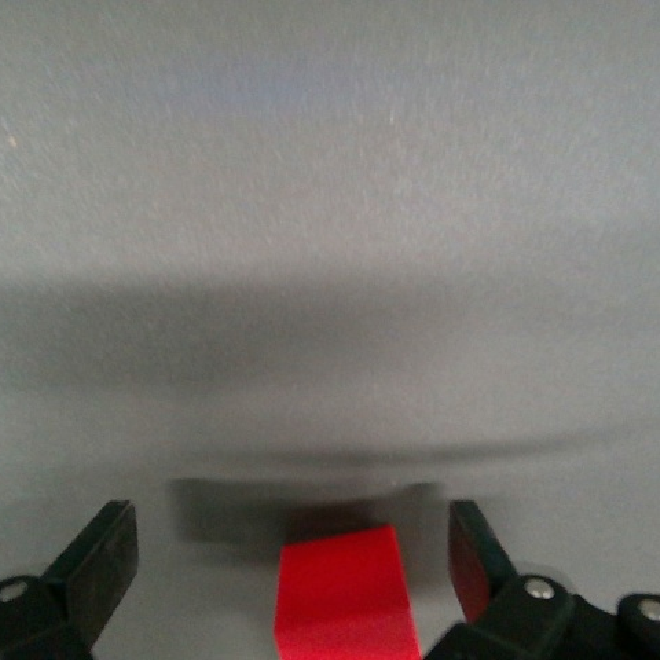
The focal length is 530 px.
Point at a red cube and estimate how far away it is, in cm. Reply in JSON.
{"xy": [341, 594], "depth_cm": 13.2}
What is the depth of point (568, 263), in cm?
14.2
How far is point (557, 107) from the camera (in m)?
0.134
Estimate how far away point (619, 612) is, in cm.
9.9
